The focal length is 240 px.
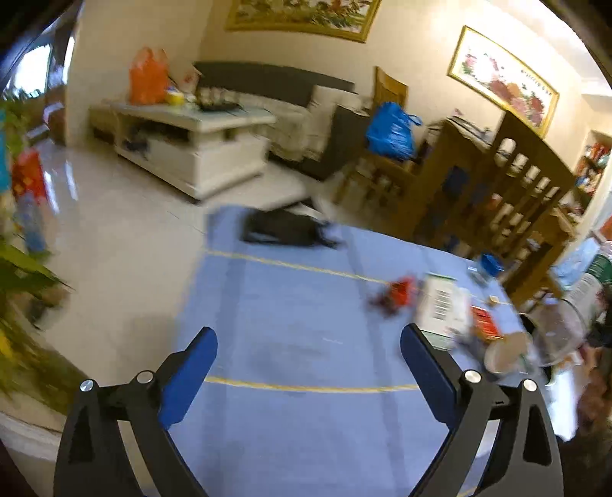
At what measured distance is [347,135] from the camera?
1.38 meters

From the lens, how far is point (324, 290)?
0.29m

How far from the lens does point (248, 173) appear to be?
132.3 cm

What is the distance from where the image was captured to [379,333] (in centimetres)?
26.0

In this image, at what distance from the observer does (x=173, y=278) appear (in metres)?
0.75

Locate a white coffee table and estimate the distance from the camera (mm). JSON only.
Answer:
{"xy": [191, 144], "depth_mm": 955}

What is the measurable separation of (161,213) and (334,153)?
114.1 cm

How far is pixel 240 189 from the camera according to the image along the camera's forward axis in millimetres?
1271

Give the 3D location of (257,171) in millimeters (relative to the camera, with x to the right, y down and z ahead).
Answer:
(-317, -586, 1378)

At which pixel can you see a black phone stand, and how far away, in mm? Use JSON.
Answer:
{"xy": [287, 229], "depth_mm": 341}

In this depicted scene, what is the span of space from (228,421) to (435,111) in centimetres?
245.1

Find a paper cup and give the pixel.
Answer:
[505,353]

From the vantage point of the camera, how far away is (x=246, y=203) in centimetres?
117.8

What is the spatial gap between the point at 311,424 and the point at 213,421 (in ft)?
0.27

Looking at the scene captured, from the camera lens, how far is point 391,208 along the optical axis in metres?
1.62

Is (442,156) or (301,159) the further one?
(301,159)

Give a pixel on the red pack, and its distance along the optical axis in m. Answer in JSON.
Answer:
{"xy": [484, 324], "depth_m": 0.275}

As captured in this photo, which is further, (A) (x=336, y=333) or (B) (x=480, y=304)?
(B) (x=480, y=304)

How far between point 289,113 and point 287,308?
5.221ft

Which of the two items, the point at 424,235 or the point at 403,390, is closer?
the point at 403,390

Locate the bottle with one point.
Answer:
(562,332)

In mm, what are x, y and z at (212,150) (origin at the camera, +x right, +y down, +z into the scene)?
(-457, -545, 971)

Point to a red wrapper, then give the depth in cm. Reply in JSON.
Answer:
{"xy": [397, 296], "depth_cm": 27.4}
